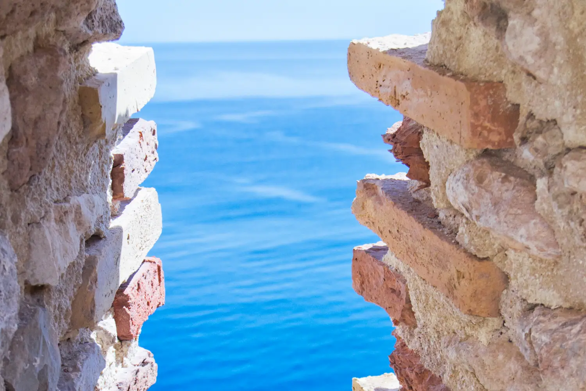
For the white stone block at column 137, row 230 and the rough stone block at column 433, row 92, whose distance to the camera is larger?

The white stone block.

